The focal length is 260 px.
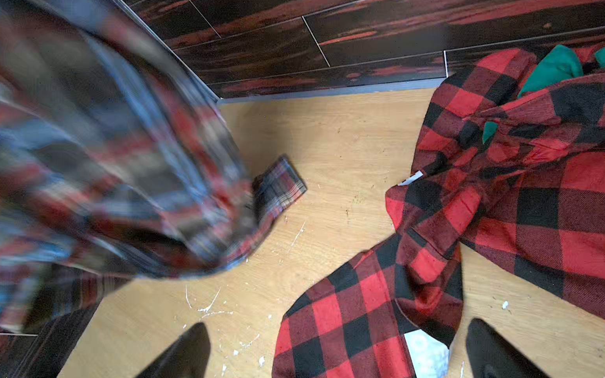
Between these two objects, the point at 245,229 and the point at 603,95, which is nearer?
the point at 603,95

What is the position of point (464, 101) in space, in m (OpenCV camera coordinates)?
(0.229, -0.115, 0.344)

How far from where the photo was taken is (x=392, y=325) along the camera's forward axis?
30.0cm

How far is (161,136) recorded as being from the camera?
11.25 inches

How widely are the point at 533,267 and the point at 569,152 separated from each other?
0.11 metres

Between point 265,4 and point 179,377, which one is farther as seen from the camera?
point 265,4

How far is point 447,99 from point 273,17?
33.2 centimetres

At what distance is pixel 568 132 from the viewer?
0.20 metres

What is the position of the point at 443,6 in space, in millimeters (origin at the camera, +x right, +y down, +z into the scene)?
(199, -241, 345)

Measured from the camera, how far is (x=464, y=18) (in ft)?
1.13

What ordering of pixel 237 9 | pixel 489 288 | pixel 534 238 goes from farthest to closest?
pixel 237 9, pixel 489 288, pixel 534 238

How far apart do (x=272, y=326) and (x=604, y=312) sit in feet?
1.21

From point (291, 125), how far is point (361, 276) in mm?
342

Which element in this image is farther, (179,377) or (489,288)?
(489,288)

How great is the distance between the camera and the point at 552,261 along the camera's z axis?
23.3 centimetres

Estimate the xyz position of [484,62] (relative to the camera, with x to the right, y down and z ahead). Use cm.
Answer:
(25.4, -16.5, 33.7)

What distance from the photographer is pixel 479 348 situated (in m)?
0.08

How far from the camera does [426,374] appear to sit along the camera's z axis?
0.878 feet

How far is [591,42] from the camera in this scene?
0.997 ft

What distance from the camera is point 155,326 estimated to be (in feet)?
1.71

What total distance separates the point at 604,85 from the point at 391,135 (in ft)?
0.84

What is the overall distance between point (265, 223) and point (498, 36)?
0.45 meters

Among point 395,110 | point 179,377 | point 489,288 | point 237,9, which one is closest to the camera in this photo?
point 179,377
